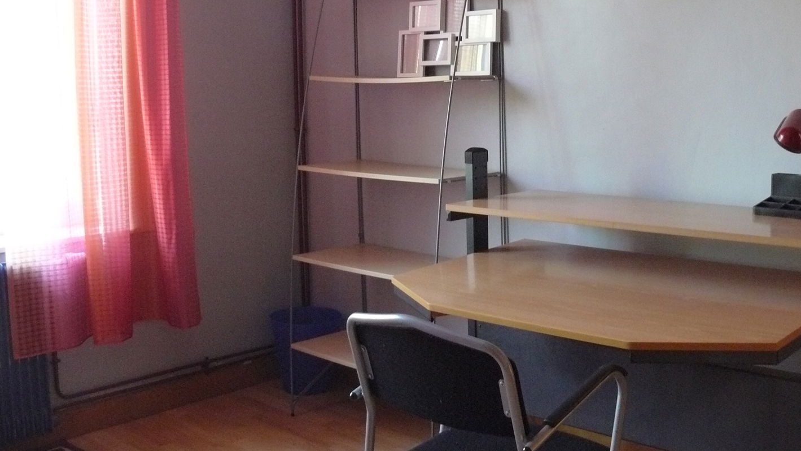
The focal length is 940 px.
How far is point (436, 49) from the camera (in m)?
3.419
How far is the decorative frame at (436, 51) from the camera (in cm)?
343.0
